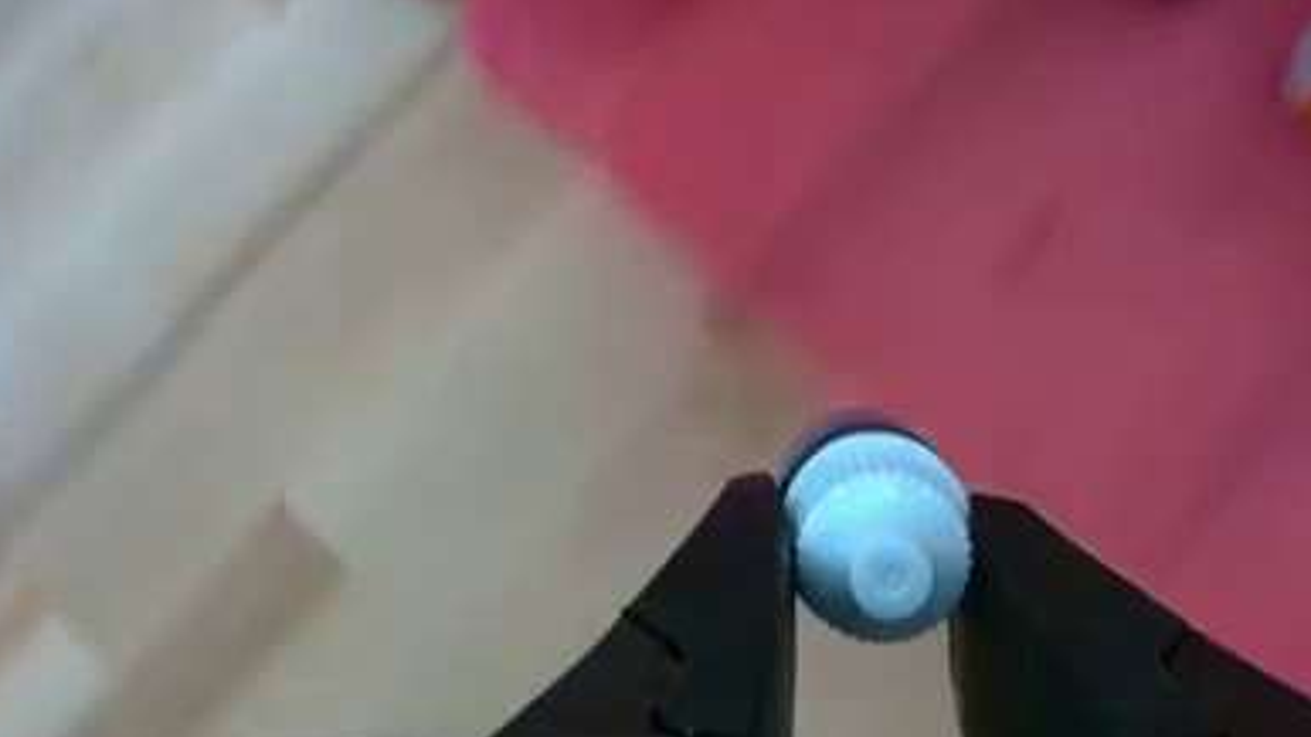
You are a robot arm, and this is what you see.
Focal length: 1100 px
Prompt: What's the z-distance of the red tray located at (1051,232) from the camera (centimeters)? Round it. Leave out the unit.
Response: 27

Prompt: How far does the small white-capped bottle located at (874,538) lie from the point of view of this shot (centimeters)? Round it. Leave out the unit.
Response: 9

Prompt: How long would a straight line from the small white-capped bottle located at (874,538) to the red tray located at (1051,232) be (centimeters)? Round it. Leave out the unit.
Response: 19

